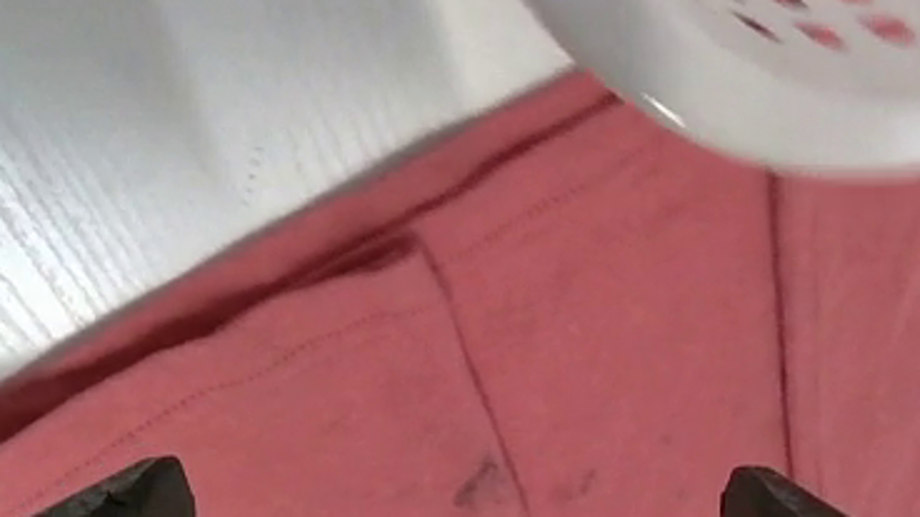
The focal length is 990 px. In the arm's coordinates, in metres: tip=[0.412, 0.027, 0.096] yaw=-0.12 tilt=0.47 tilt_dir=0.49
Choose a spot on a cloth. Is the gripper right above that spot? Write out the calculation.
Cloth: pixel (458, 405)
Spot straight below the gripper: (321, 253)
Gap right in the image ≈ 0.029 m
Gap up in the image ≈ -0.049 m
Image right, in the arm's axes = (cos(yaw), sin(yaw)) = (cos(-0.12), sin(-0.12)) = (0.993, -0.120)
Image up, in the arm's axes = (-sin(yaw), cos(yaw)) = (0.120, 0.993)
Move = gap right × image right + gap up × image up = 0.029 × (0.993, -0.120) + (-0.049) × (0.120, 0.993) = (0.023, -0.052) m
New position = tip + move = (0.412, 0.027) + (0.023, -0.052) = (0.435, -0.025) m
Distance to move = √(0.023² + (-0.052)²) = 0.057 m
Lined up (within 0.02 m)? 0.057 ≥ 0.02, so no
